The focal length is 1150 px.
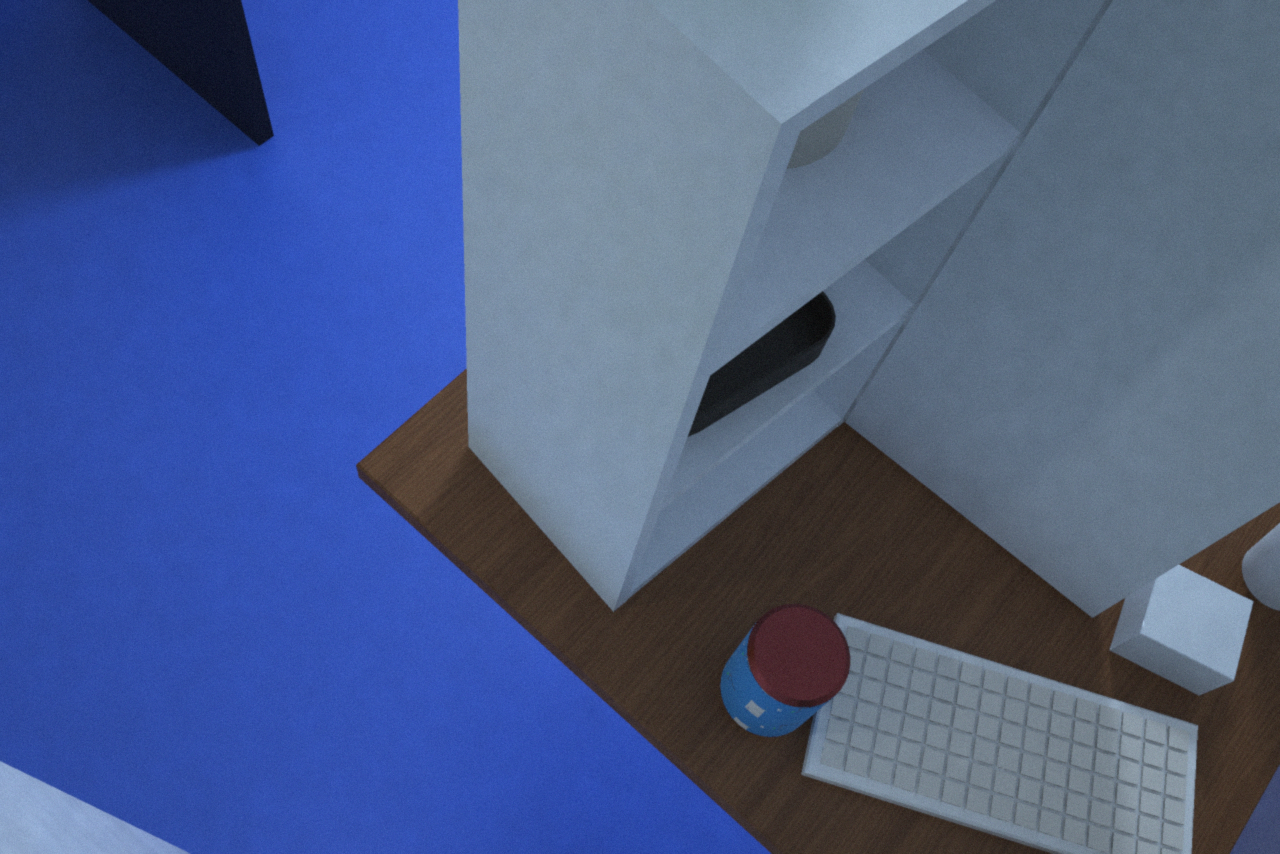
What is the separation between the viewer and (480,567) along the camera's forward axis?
91.8cm

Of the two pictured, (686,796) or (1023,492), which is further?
(686,796)

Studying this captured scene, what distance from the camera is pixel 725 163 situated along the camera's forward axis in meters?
0.443

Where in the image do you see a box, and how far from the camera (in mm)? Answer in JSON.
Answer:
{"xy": [1184, 630], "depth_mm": 914}

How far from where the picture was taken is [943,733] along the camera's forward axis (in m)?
0.888

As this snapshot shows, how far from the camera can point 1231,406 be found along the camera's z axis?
710mm

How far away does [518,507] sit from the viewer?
945mm

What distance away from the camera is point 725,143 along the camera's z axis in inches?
17.13

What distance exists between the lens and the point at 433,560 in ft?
6.178

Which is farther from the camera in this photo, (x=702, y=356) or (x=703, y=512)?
(x=703, y=512)

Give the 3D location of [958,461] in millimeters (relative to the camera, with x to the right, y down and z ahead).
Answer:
(260, 28, 940)

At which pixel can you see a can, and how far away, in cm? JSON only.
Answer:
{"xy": [785, 670], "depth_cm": 79.8}

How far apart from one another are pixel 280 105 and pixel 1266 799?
78.77 inches

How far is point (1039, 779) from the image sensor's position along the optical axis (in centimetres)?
88.1

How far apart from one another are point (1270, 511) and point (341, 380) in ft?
4.810

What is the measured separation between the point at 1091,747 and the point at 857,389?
0.335m

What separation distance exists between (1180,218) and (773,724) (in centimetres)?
44.0

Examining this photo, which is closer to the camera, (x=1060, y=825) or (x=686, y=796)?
(x=1060, y=825)

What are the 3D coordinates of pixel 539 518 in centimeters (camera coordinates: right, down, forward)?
(-8.1, 7.3, 92.4)
